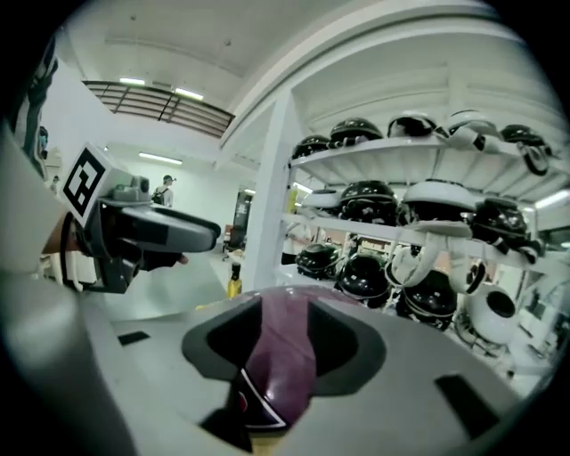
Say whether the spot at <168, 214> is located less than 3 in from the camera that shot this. nope
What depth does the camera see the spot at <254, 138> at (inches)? 74.0
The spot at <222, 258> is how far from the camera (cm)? 381.5
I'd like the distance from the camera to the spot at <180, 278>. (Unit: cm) 176.1
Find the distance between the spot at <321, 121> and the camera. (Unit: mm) 1565
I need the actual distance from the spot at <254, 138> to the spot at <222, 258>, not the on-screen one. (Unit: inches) 132.1
